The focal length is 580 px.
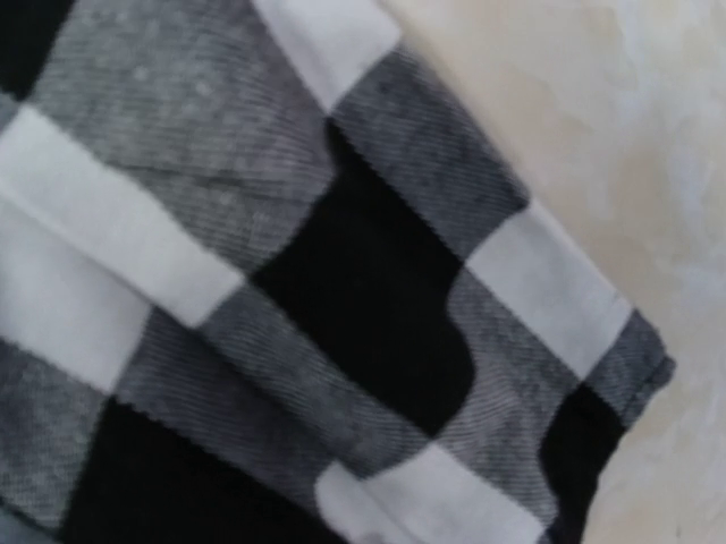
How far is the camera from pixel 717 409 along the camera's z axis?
0.17m

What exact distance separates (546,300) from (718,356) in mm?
91

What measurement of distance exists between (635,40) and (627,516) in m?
0.14

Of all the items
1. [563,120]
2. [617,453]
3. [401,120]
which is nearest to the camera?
[401,120]

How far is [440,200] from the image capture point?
10.8 cm

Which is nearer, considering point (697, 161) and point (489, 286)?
point (489, 286)

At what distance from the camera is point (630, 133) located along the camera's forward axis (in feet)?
0.45

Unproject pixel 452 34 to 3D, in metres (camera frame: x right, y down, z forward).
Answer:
(0.020, -0.051, 0.117)

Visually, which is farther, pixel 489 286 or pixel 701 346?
pixel 701 346

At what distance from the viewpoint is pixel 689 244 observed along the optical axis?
0.15m

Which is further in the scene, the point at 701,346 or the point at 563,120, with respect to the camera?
the point at 701,346

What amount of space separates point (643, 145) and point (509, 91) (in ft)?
0.14

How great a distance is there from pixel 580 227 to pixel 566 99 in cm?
3.1

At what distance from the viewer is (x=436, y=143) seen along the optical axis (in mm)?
106

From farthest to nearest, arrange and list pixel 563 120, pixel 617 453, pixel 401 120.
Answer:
1. pixel 617 453
2. pixel 563 120
3. pixel 401 120

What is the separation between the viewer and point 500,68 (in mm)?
122

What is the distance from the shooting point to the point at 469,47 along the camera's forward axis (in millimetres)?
119

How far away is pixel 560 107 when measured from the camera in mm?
129

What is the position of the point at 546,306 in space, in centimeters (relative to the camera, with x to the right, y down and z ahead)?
(4.0, 0.7, 11.9)

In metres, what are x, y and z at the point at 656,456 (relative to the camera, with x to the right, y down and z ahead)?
(0.094, 0.058, 0.164)

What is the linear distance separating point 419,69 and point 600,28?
58mm

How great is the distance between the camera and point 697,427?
169 mm

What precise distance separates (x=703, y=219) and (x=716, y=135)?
24 millimetres
